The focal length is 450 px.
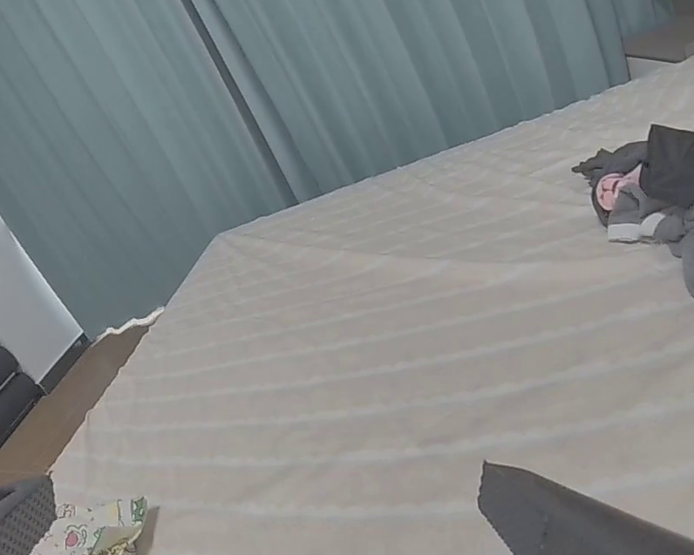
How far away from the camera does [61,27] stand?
4.895ft

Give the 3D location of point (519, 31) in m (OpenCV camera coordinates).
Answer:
(0.624, -0.830, 1.428)

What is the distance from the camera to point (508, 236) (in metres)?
0.840

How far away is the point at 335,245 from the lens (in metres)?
1.123

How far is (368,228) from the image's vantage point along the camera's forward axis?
1.137 metres

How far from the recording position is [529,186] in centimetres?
96.3

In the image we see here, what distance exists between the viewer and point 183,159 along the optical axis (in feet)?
5.839

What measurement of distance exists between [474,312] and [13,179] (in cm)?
231.5

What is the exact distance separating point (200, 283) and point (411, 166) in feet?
2.426

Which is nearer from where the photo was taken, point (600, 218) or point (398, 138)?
point (600, 218)

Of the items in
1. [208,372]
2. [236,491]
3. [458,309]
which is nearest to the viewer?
[236,491]

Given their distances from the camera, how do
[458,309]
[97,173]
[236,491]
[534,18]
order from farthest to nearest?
[97,173] → [534,18] → [458,309] → [236,491]

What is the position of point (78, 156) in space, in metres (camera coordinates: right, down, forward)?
(-1.242, -0.571, 1.825)

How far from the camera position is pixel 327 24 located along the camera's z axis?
1.457 metres

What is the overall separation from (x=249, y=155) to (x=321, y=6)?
0.636 meters

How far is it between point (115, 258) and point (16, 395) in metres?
0.919

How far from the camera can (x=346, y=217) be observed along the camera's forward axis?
49.37 inches

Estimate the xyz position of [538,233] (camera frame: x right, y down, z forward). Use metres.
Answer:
(0.349, -0.077, 0.808)

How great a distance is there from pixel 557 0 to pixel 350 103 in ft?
2.712

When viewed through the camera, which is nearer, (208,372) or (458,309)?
(458,309)

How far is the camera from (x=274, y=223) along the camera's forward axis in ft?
4.862

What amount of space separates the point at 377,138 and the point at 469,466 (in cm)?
137.8
